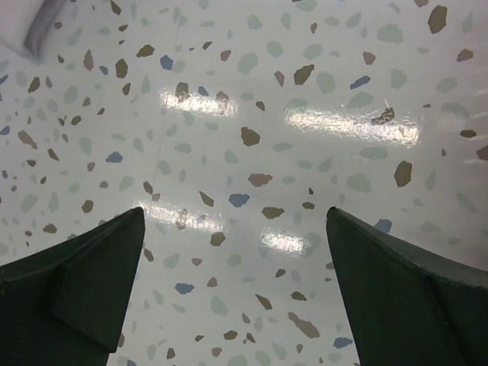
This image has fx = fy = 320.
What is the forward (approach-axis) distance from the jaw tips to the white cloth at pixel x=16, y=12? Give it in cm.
About 26.8 centimetres.
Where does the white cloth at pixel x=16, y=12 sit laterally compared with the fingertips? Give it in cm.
Left: 23.6 centimetres.
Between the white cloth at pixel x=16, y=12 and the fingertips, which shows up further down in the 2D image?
The fingertips.
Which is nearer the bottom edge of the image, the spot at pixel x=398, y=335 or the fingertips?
The spot at pixel x=398, y=335.
